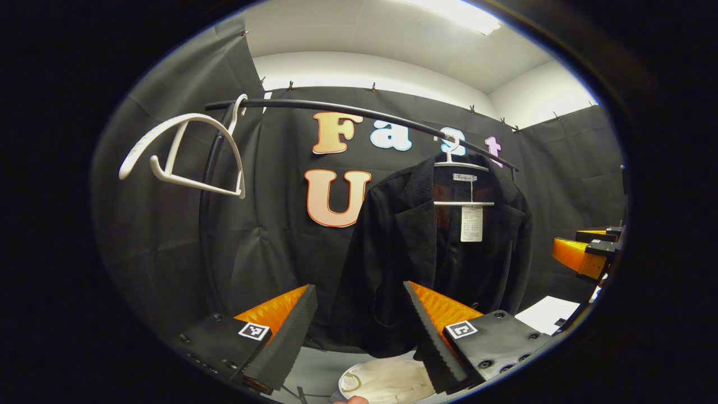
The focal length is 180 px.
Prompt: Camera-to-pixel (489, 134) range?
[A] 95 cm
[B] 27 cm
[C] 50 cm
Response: A

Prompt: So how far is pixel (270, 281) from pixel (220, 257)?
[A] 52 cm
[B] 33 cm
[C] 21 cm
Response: B

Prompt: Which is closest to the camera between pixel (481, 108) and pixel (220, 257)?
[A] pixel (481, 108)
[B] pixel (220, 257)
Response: B

